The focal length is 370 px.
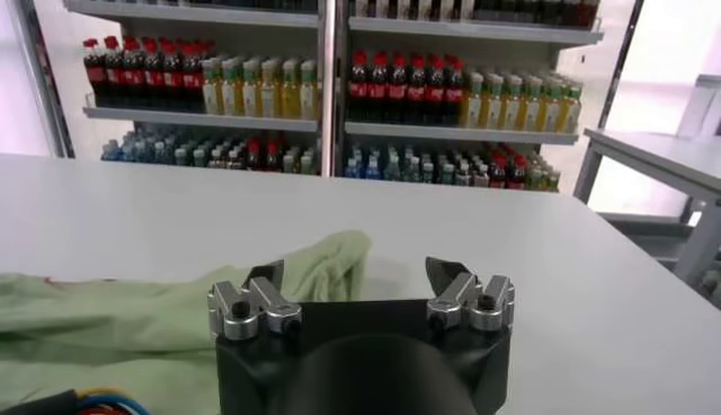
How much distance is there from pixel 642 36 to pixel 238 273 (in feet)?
6.792

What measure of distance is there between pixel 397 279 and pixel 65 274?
313mm

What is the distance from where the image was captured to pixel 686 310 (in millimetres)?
355

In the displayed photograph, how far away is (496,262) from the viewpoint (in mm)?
414

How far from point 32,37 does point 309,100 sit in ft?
4.883

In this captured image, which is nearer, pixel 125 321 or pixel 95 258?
pixel 125 321

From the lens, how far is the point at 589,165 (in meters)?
1.188

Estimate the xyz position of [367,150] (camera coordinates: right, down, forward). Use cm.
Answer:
(1.4, -24.9, 157.6)

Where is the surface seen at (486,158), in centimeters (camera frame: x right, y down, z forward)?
(49.2, -20.4, 148.9)

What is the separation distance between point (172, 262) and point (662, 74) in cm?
219.9

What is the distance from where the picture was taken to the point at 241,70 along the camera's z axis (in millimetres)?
1347

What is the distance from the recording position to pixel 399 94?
4.375 feet

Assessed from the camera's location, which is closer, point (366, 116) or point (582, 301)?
point (582, 301)

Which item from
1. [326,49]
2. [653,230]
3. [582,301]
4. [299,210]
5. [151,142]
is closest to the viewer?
[582,301]

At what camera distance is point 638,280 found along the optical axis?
1.308 feet

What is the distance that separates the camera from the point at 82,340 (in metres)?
0.275

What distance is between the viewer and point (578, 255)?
0.438 metres
